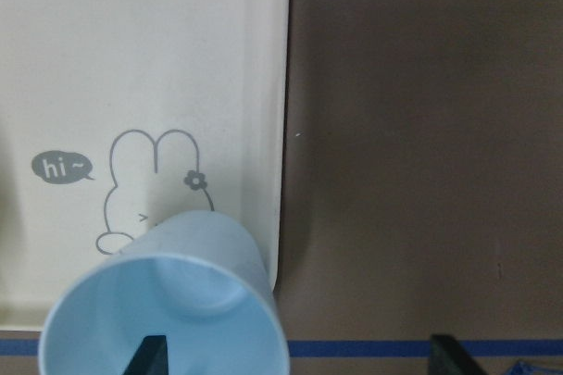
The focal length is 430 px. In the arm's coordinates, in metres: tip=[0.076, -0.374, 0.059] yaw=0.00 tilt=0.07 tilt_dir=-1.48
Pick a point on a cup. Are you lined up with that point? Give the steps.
Cup: at (189, 282)
Spot straight below the gripper: (293, 282)
Gap right in the image ~ -0.052 m
Gap up in the image ~ 0.002 m
Image right, in the arm's axes = (cos(yaw), sin(yaw)) = (cos(0.00), sin(0.00)) = (1.000, 0.000)
Image up, in the arm's axes = (-sin(yaw), cos(yaw)) = (0.000, 1.000)
Move = gap right * image right + gap up * image up = -0.052 * (1.000, 0.000) + 0.002 * (0.000, 1.000) = (-0.052, 0.002) m
New position = tip + move = (0.076, -0.374) + (-0.052, 0.002) = (0.024, -0.372) m
Length of the move = sqrt((-0.052)**2 + 0.002**2) = 0.052 m
Lined up (within 0.02 m)? 0.052 >= 0.02, so no
